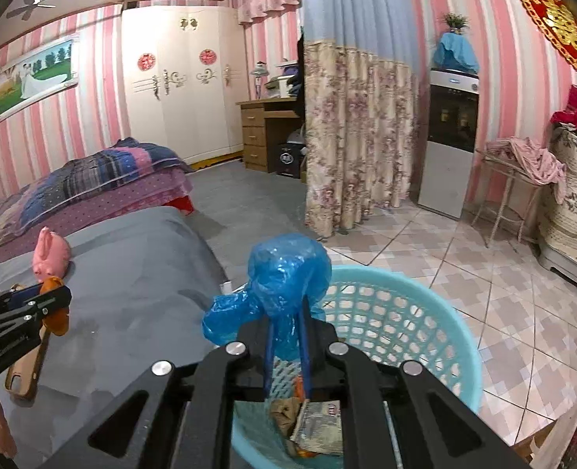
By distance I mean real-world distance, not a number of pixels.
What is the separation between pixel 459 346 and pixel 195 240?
0.43m

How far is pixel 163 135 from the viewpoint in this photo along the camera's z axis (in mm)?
2254

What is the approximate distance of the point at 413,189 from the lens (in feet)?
5.57

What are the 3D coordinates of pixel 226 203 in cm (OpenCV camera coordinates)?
(-46.4, -23.3, 177.3)

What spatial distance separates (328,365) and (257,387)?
2.4cm

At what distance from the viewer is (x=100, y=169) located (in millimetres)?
966

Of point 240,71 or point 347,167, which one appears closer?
point 347,167

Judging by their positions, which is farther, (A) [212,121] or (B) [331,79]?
(A) [212,121]

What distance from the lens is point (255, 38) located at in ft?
7.56

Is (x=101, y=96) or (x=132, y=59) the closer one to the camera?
(x=132, y=59)

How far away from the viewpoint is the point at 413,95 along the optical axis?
1.19 meters

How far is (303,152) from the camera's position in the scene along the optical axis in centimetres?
204.0

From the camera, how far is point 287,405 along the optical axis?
0.847ft

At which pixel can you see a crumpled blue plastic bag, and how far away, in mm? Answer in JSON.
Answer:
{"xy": [280, 279], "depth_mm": 111}

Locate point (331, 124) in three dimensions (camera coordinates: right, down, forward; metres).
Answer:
(0.178, -0.458, 0.928)

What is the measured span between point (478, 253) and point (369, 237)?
2.284ft

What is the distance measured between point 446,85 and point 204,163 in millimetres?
2625

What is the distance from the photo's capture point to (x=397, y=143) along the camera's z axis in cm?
125.2

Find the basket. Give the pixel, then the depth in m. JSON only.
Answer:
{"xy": [421, 307], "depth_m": 0.242}
